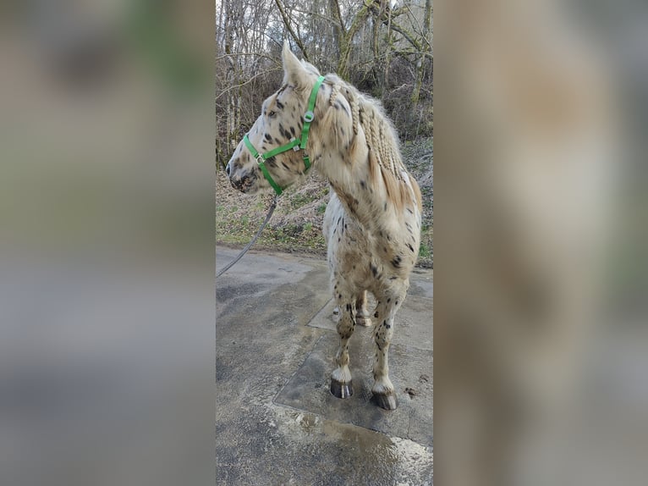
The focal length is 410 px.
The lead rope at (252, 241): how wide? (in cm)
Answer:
1.7 centimetres
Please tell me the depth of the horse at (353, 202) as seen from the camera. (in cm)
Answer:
213.3 centimetres
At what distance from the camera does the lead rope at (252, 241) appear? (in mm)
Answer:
1973 millimetres
